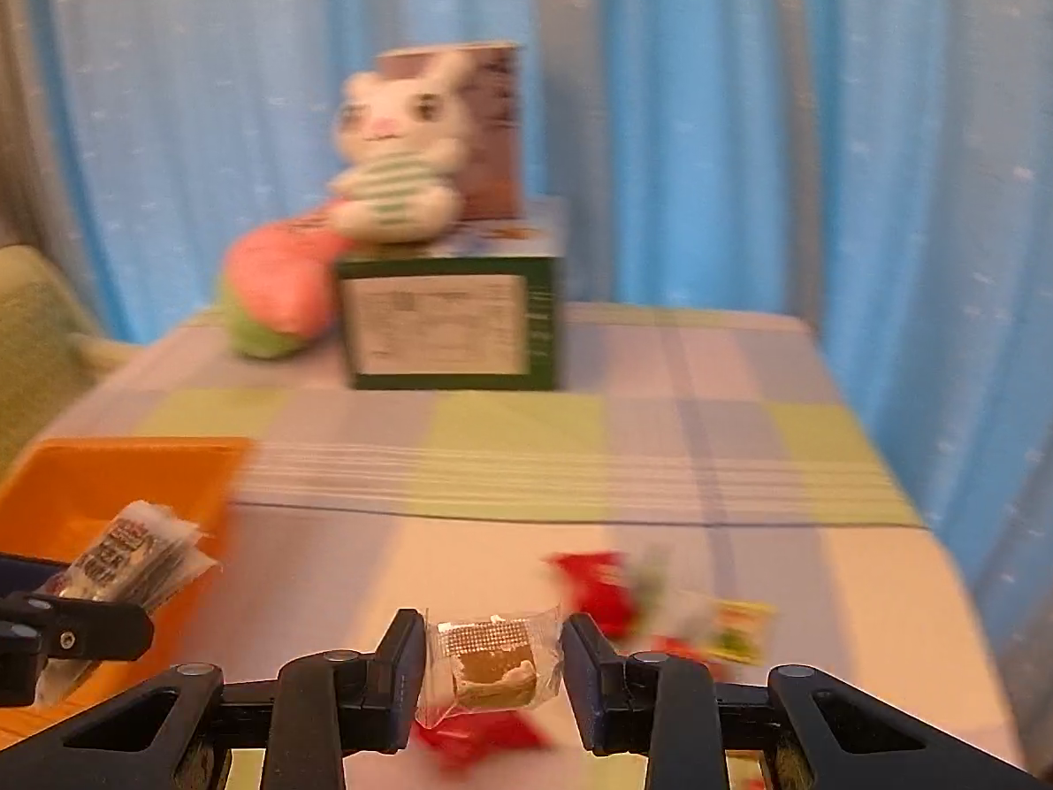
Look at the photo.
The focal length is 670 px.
Edge to edge, the green box spans 14 cm.
Between the white plush bunny and the small red candy at column 468, row 738, the lens is nearest to the small red candy.
As the crow flies, the green box at column 462, row 310 to the small red candy at column 468, row 738 is 38 cm.
